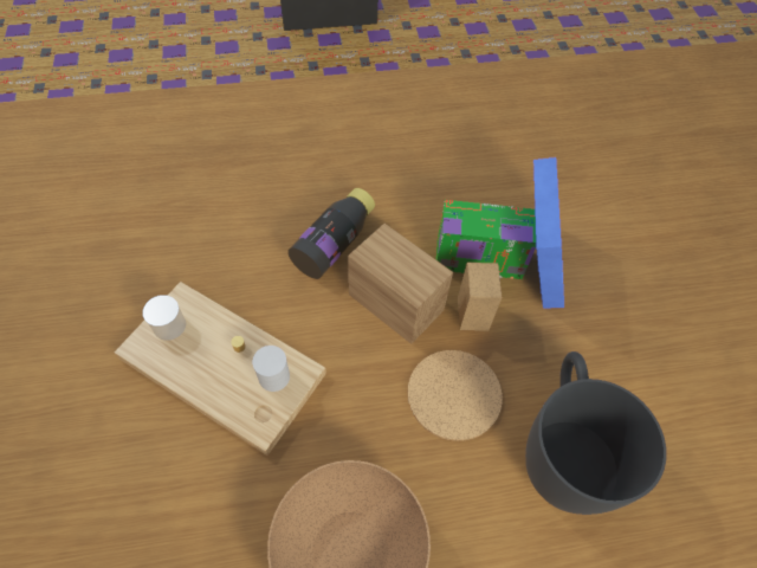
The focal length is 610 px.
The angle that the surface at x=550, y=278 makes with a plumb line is 0°.
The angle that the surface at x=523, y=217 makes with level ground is 0°.
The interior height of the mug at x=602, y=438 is 7.7 cm.
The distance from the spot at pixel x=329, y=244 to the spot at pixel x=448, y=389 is 18.6 cm.
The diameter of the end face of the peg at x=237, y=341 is 1.2 cm.
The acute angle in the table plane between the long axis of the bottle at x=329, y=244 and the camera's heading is 32°.
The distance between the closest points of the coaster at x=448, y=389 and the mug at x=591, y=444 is 3.3 cm.
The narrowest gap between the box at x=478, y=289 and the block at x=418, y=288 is 1.5 cm.
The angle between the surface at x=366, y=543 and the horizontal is 0°.
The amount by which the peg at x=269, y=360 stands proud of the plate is 3.6 cm.
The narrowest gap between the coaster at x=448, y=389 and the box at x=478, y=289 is 2.5 cm.
